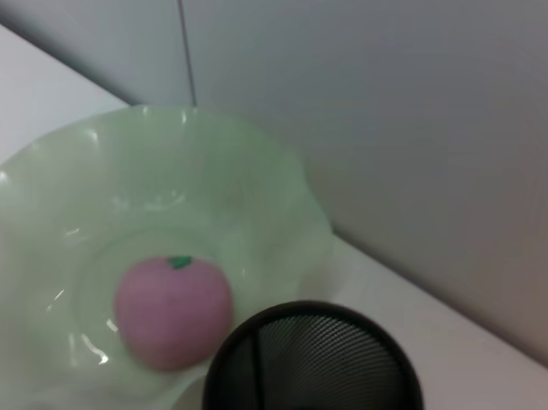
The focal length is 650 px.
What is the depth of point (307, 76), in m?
0.36
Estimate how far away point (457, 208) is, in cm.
33.3
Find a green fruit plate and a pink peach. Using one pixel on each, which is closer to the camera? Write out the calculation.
Green fruit plate: pixel (25, 216), depth ≈ 40.9 cm
Pink peach: pixel (172, 311), depth ≈ 33.8 cm
Depths: 33.8 < 40.9
Closer: pink peach
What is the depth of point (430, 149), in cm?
32.3
